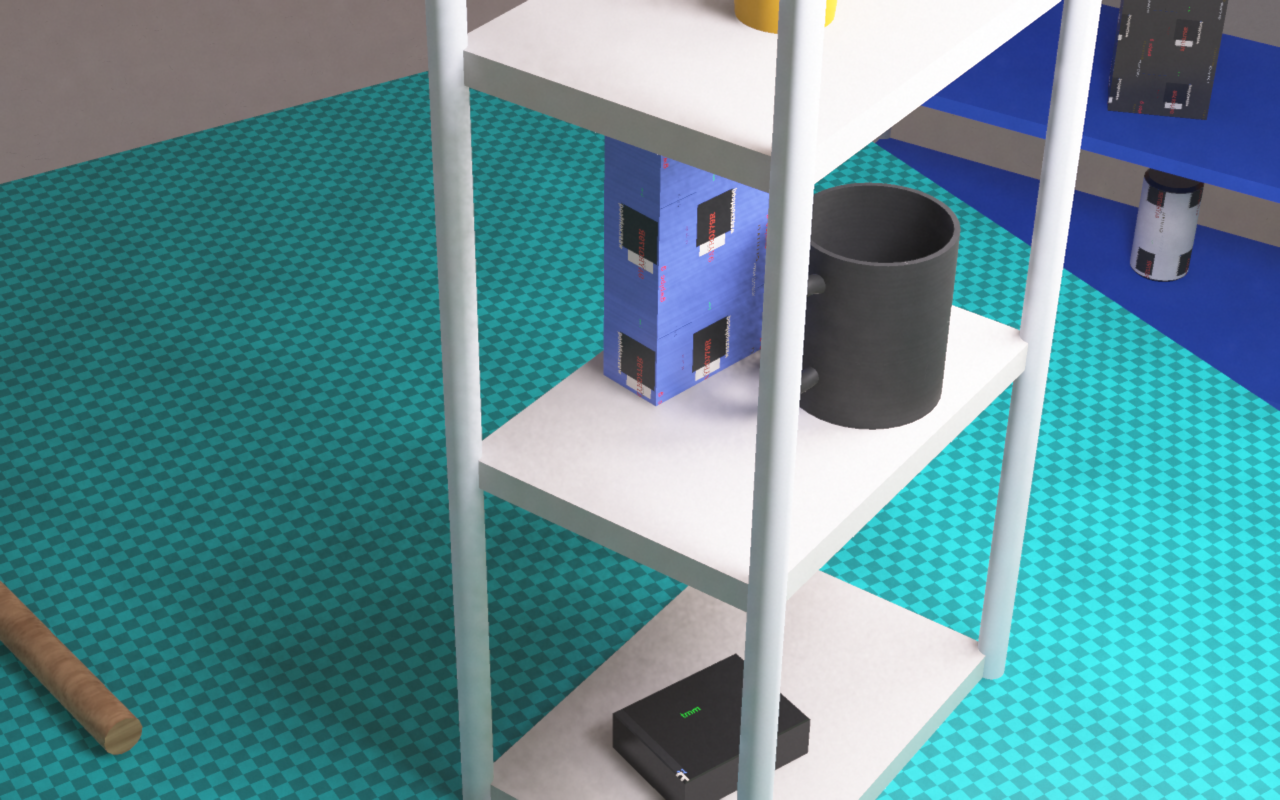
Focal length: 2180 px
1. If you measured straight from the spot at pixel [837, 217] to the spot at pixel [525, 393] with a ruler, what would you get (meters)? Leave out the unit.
0.48
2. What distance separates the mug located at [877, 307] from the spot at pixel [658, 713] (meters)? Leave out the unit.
0.29
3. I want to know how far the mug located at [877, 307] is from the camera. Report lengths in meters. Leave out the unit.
1.09
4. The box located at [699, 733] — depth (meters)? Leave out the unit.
1.23
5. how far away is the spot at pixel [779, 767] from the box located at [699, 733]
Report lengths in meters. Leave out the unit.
0.05
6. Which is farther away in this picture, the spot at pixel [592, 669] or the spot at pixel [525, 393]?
spot at pixel [525, 393]
